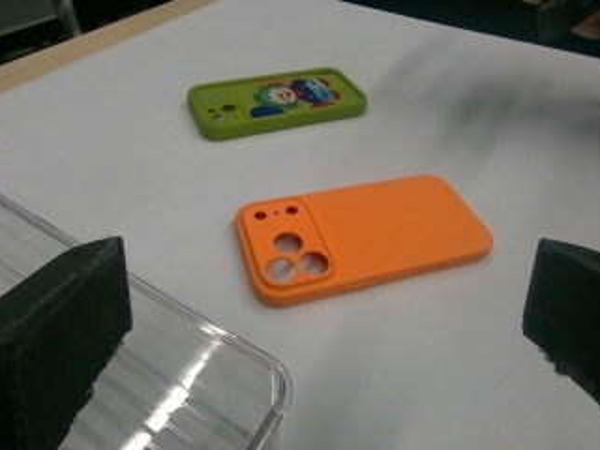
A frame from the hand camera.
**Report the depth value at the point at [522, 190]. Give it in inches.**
Roughly 12.3 inches

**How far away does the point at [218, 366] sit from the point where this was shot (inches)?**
Roughly 7.8 inches

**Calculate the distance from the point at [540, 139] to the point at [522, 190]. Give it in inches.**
Roughly 3.3 inches

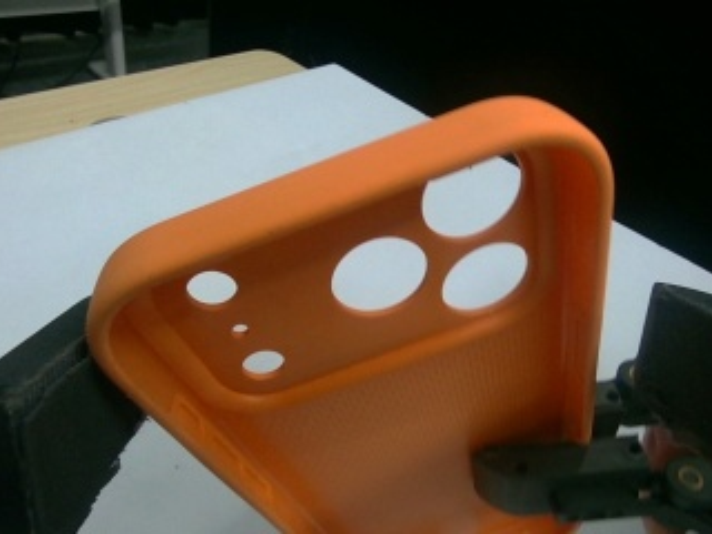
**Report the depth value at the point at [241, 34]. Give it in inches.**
Roughly 57.7 inches

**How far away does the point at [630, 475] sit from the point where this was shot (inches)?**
Roughly 4.4 inches

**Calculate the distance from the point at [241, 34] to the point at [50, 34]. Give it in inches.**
Roughly 34.6 inches

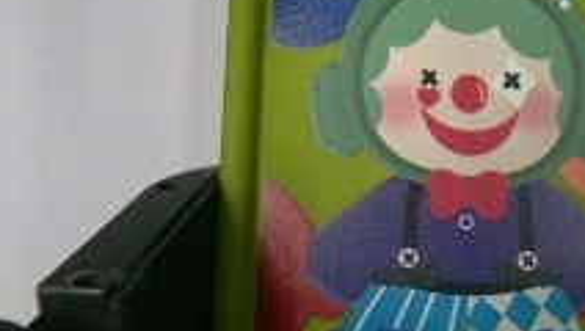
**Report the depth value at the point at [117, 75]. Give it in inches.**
Roughly 6.6 inches

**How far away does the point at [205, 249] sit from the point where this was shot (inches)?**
Roughly 3.2 inches

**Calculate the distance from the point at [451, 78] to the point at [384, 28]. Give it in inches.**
Roughly 0.5 inches

